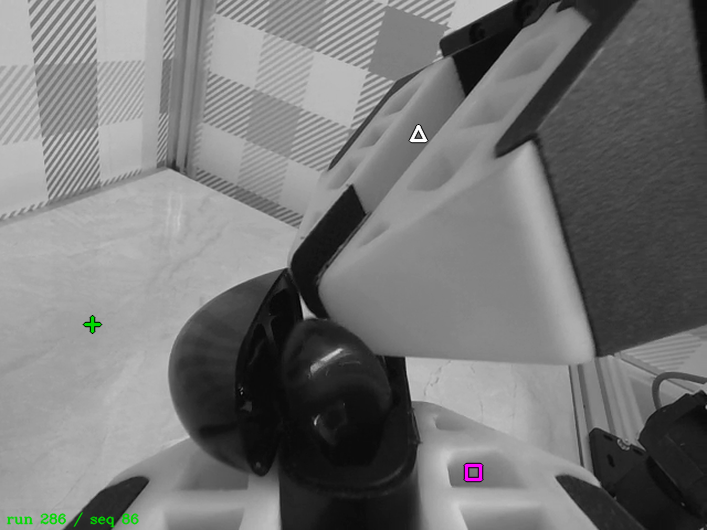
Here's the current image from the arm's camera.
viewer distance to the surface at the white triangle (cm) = 9.5
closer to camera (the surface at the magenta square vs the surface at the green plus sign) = surface at the magenta square
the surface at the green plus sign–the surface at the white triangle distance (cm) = 43.7
